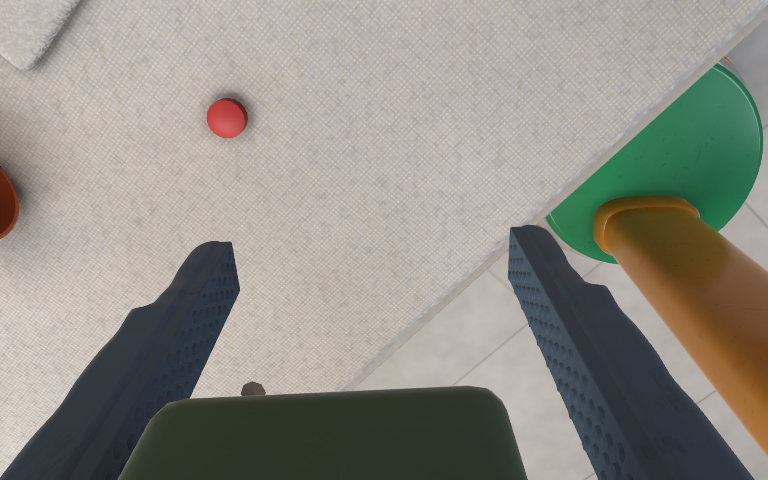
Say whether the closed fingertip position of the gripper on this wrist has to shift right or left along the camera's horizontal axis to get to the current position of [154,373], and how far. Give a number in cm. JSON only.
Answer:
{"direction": "left", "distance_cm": 4.1}

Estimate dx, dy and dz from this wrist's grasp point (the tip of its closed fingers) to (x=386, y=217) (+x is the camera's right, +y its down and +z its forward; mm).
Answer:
(5, -21, 215)

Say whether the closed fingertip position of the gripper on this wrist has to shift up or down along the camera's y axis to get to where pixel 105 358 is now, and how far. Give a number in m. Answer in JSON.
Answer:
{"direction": "down", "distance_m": 0.018}

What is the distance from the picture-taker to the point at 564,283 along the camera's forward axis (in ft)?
0.425

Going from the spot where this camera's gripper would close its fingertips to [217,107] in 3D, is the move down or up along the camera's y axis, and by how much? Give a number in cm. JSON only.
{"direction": "up", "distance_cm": 8.7}

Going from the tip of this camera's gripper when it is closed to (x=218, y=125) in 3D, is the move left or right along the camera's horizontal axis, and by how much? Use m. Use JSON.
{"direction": "left", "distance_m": 0.099}

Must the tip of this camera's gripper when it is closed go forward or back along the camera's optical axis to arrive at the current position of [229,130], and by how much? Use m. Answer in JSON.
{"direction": "forward", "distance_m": 0.184}

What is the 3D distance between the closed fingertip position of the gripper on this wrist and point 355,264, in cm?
23.2

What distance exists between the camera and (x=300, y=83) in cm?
34.9

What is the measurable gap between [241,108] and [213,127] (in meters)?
0.021

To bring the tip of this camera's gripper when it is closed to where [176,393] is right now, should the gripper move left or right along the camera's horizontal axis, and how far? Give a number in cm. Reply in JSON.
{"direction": "left", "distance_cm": 4.0}

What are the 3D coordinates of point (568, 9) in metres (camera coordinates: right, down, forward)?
(0.107, -0.134, 0.327)

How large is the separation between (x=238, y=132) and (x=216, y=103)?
0.021 m

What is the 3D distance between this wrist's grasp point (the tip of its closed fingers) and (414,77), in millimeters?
207

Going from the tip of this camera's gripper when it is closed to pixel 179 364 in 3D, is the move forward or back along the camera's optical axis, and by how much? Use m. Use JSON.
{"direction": "back", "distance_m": 0.047}

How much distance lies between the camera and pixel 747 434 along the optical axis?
4.447 feet

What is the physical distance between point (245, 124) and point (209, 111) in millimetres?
23

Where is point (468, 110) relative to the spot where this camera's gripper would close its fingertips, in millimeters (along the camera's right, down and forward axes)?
(56, -87, 184)

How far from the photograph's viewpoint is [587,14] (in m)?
0.328

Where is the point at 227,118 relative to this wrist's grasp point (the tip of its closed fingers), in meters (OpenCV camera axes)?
(-0.093, -0.081, 0.179)
